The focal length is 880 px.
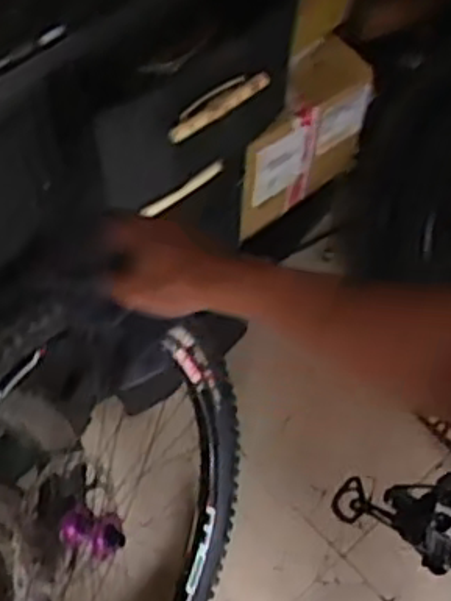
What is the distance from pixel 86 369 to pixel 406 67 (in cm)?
76.8

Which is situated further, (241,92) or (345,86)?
(345,86)

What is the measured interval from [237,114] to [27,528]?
60.7cm

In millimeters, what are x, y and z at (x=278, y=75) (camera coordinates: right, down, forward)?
(63, -270, 1078)

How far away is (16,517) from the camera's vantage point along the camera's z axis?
1.145m

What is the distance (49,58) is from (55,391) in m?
0.656

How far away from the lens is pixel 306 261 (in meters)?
1.798

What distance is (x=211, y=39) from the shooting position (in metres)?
1.028

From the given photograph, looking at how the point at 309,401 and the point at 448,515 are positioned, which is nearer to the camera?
the point at 448,515

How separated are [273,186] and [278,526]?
587mm

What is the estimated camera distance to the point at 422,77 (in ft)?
5.084

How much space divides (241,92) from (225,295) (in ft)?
1.449

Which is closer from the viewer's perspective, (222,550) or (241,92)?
(241,92)

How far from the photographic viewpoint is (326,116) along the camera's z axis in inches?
58.03

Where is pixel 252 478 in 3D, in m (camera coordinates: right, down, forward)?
(0.046, 0.311, 1.518)

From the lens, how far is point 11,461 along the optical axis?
120.4cm

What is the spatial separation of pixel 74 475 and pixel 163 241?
581 millimetres

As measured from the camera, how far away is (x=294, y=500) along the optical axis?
1524mm

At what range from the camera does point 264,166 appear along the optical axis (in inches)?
57.91

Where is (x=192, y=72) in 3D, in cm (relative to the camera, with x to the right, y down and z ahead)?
(-3.9, -26.6, 104.5)

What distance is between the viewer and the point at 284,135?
1434 mm
